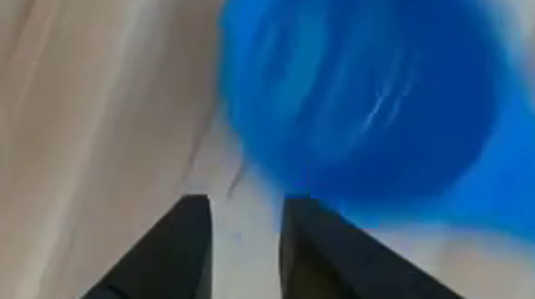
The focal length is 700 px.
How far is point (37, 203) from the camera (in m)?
0.23
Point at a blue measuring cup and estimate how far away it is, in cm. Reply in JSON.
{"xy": [384, 112], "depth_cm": 22.5}
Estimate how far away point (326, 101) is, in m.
0.23
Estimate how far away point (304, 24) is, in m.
0.22
